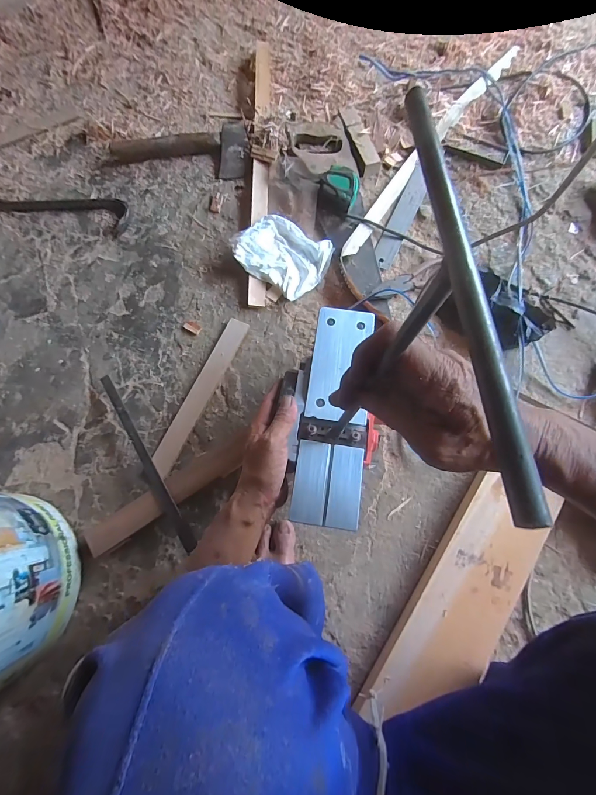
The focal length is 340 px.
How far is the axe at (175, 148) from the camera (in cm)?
69.6
